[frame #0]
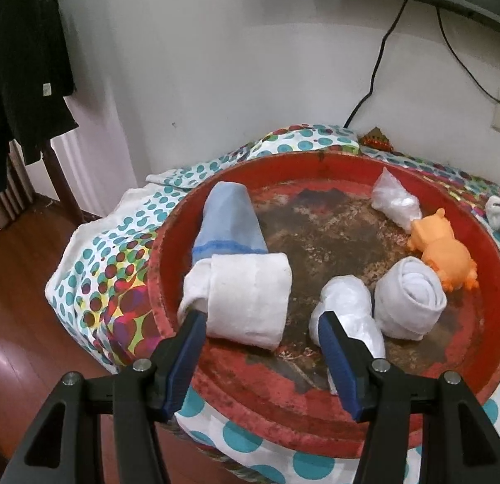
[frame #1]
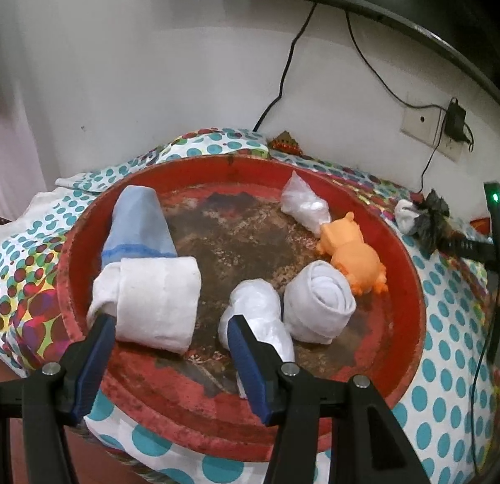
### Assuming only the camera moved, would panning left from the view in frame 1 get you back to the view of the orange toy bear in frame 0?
yes

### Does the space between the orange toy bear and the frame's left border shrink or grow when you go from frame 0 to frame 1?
shrink

